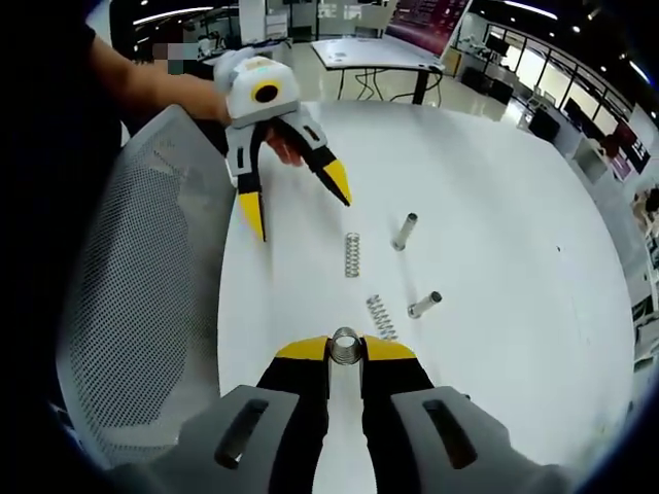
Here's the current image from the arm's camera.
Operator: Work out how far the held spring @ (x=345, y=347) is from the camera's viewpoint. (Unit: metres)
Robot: Maybe 0.11 m.
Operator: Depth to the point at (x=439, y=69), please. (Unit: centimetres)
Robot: The camera is 31 cm from the point at (x=439, y=69).
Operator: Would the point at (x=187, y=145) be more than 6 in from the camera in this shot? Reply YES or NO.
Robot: YES.
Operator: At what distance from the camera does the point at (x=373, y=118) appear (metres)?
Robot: I'd estimate 0.43 m.
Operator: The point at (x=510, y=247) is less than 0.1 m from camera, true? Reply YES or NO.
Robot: NO.
